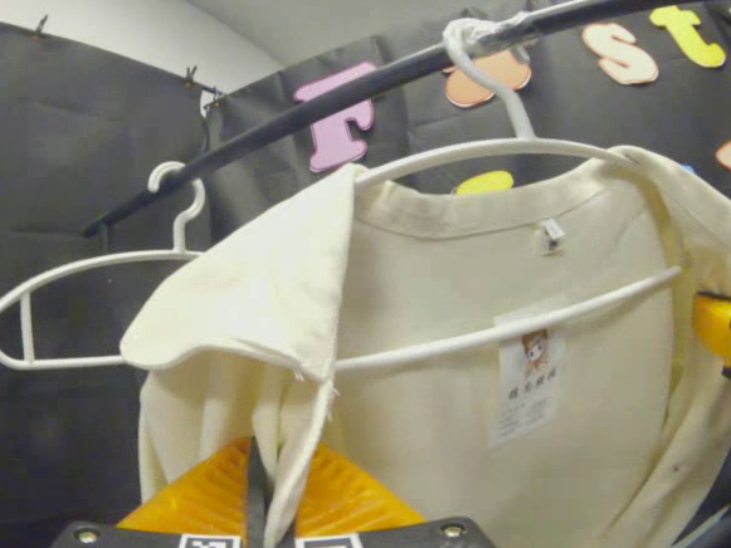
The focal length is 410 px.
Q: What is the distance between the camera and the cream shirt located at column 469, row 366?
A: 196 mm
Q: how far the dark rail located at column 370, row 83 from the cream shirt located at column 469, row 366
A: 200 mm
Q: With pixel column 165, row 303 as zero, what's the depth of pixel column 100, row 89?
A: 732 mm
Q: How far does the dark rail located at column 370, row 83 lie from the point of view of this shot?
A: 234 mm
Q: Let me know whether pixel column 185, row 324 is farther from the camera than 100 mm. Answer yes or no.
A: Yes
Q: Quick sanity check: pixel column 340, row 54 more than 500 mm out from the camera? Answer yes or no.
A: Yes
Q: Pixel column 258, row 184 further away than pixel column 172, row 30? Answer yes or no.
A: No
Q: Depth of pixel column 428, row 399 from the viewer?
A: 188 mm
